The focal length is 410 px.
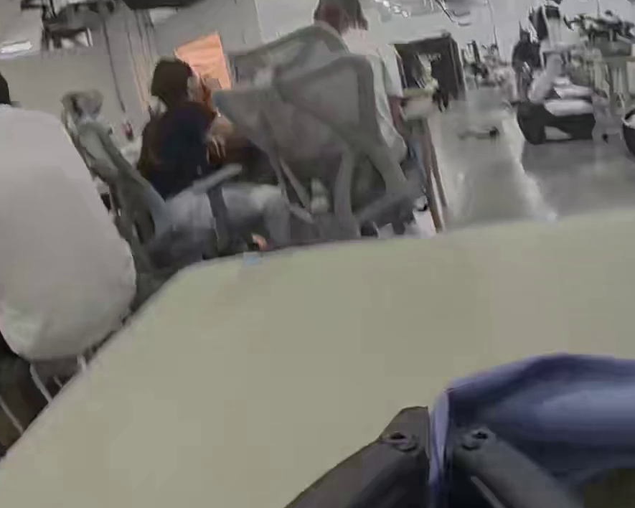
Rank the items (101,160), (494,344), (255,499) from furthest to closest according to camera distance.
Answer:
(101,160), (494,344), (255,499)

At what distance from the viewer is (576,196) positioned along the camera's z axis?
2.00m

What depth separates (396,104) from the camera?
1368 millimetres

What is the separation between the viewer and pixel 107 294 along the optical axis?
998 mm

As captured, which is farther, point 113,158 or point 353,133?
point 113,158

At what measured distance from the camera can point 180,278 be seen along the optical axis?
3.727ft

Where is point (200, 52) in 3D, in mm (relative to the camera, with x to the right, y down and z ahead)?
(-2211, -3406, 6530)

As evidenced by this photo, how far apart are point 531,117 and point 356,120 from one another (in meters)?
2.68

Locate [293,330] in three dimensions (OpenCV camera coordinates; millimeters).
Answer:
(-44, 133, 717)

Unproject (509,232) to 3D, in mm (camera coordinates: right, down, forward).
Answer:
(401, -46, 794)

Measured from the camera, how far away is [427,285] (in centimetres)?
70.9

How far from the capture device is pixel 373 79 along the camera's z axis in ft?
3.37

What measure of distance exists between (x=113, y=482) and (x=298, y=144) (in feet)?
3.27

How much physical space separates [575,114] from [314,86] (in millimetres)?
2911

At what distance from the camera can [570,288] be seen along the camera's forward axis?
554 millimetres

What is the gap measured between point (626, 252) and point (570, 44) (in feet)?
10.02

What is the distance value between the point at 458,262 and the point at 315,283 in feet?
0.97

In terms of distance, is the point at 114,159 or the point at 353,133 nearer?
the point at 353,133

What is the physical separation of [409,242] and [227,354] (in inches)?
17.98

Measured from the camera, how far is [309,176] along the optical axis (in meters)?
1.29

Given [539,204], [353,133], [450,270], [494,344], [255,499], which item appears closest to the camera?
[255,499]

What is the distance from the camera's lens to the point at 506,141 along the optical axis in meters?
3.49

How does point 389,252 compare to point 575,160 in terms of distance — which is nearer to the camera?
point 389,252
